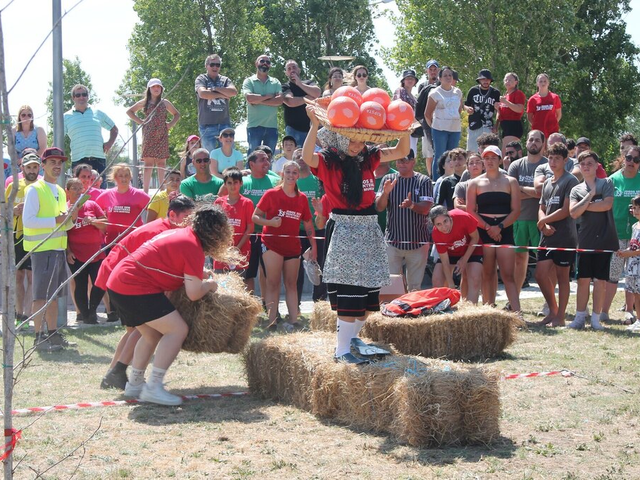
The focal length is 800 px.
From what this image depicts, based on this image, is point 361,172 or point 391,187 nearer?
point 361,172

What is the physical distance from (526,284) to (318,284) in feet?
17.9

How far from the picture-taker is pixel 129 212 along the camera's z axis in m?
10.1

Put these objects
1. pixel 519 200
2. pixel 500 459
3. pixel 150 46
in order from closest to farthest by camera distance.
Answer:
pixel 500 459 → pixel 519 200 → pixel 150 46

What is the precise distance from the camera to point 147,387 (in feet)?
20.6

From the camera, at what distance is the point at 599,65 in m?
32.0

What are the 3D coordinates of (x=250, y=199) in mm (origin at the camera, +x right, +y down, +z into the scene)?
(-918, -534, 10542)

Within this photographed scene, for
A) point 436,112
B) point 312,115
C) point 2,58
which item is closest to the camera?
point 2,58

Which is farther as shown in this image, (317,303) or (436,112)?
(436,112)

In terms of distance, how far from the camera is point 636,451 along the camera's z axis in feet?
16.0

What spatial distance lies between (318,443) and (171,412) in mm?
1431

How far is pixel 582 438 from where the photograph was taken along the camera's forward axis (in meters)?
5.18

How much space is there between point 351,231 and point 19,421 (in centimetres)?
279

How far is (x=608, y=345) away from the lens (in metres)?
8.29

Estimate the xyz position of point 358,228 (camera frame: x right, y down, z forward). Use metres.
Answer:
(0.29, -0.09, 6.01)

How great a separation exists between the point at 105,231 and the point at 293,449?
5756mm

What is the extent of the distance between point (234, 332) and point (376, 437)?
1891mm

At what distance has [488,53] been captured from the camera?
26845mm

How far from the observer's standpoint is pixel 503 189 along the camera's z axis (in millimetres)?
9601

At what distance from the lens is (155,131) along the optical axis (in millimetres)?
12725

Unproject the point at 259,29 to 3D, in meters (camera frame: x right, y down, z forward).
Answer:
(-2.29, -7.98, 30.26)

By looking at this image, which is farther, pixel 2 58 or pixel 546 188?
pixel 546 188

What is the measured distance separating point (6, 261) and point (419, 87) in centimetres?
1247
